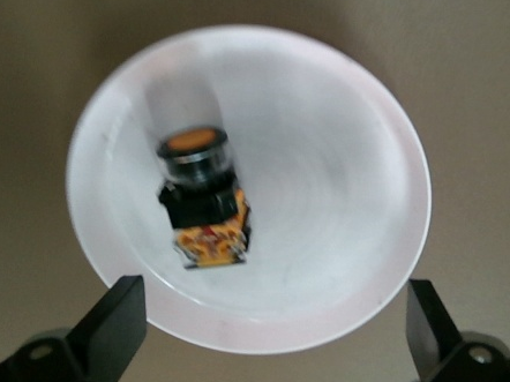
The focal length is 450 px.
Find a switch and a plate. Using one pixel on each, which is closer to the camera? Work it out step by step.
Switch: at (202, 194), depth: about 20.7 cm
Plate: at (330, 185), depth: about 23.8 cm
Compare the depths: 20.7 < 23.8
Closer to the camera: switch
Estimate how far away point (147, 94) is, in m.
0.22
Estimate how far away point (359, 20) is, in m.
0.21
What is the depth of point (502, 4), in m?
0.21
